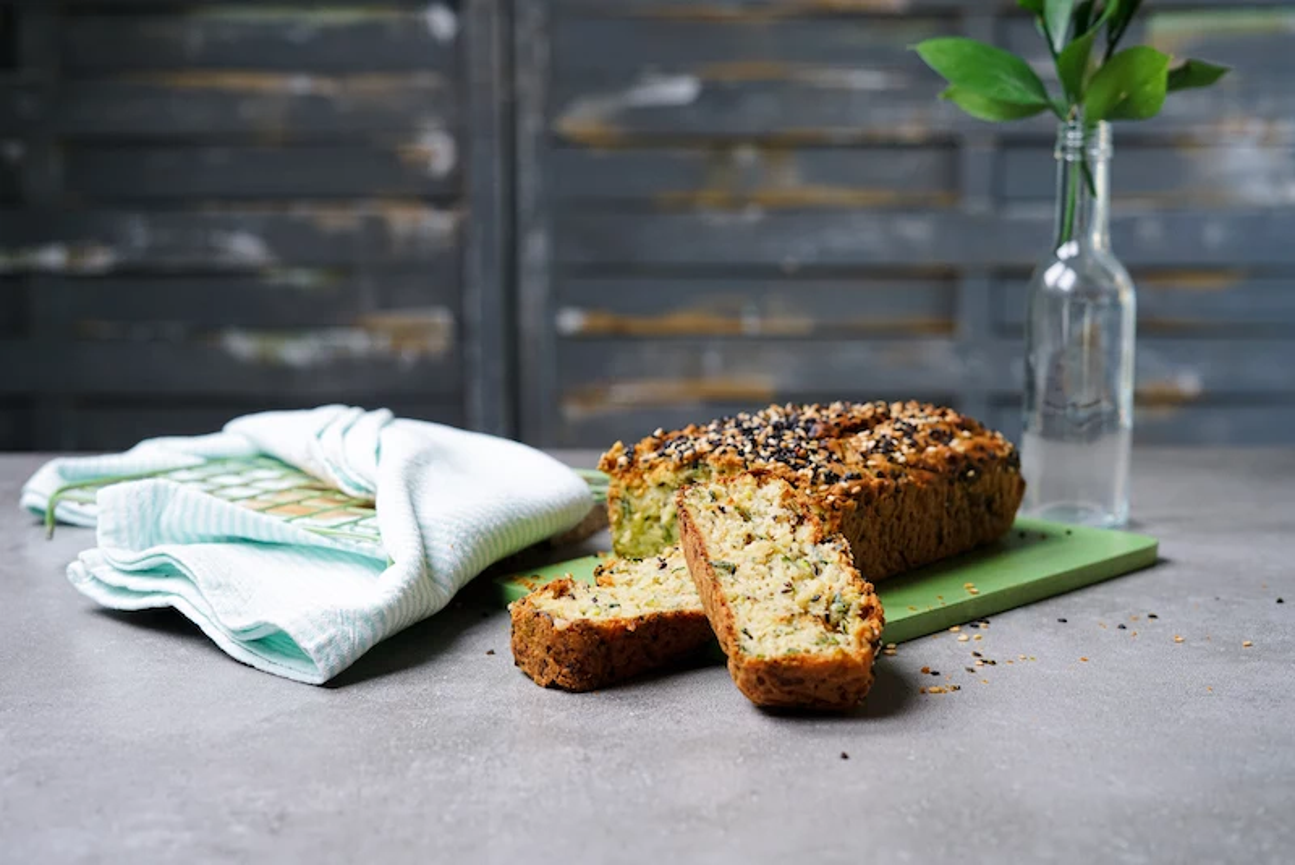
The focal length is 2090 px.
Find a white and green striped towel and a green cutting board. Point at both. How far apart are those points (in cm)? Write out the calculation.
White and green striped towel: at (303, 567), depth ≈ 104.8 cm
Green cutting board: at (957, 577), depth ≈ 108.2 cm
Gap in the image plane ≈ 33.3 cm
Depth gap = 108.2 − 104.8 = 3.4 cm
Distance = √(gap in the image plane² + depth gap²) = √(33.3² + 3.4²) = 33.5 cm
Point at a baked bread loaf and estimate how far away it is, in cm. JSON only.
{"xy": [842, 477], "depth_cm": 105.6}
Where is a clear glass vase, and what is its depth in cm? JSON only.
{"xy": [1080, 349], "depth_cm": 120.4}
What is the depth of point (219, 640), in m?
0.968
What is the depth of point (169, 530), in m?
1.099
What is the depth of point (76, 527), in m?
1.252
